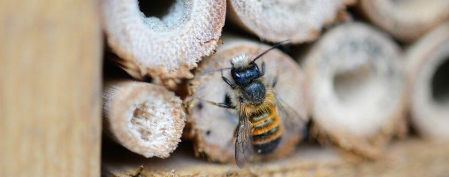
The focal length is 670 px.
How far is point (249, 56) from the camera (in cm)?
6.2
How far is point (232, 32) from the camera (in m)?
0.064
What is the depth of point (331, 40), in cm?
6.8
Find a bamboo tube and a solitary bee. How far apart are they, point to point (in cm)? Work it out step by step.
Bamboo tube: at (355, 89), depth ≈ 7.5 cm
Solitary bee: at (256, 109), depth ≈ 6.6 cm
Difference in the image plane ≈ 1.2 cm
Depth difference = 7.5 - 6.6 = 0.9 cm
Distance = sqrt(difference in the image plane^2 + depth difference^2) = sqrt(1.2^2 + 0.9^2) = 1.5 cm
